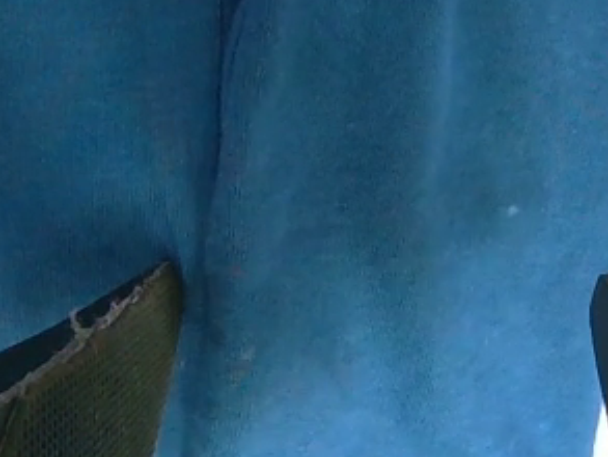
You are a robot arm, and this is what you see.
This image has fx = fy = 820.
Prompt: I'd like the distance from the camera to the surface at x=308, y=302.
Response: 15.8 centimeters

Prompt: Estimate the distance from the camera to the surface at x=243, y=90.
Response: 13.6 centimeters

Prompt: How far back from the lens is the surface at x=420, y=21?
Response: 13.6 centimeters

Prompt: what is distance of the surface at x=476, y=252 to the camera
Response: 16.5 centimeters

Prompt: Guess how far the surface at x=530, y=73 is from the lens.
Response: 15.0 centimeters

